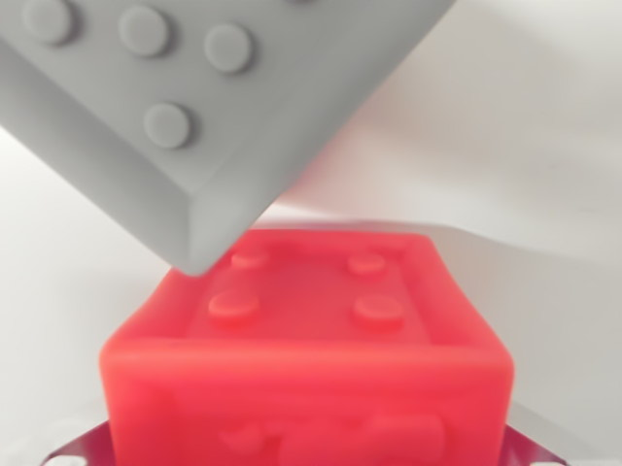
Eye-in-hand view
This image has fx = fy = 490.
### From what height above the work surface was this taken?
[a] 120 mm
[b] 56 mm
[a] 120 mm

